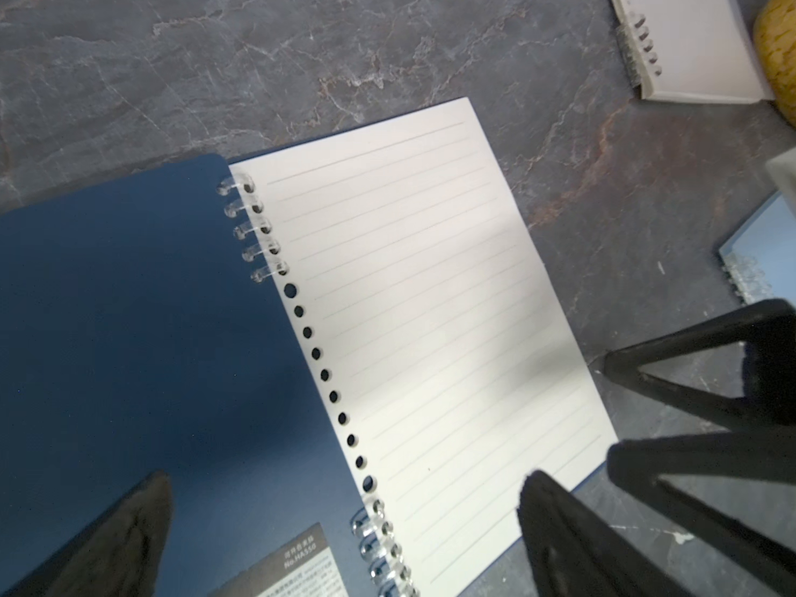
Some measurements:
[request] Splitting the photo down the middle, which half would be wrong to throw away if the dark navy notebook is needed, right or left?
[reply] left
[request] Tracing a straight line with your finger from the dark navy notebook toward the lined page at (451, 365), do you move right or left?
[reply] right
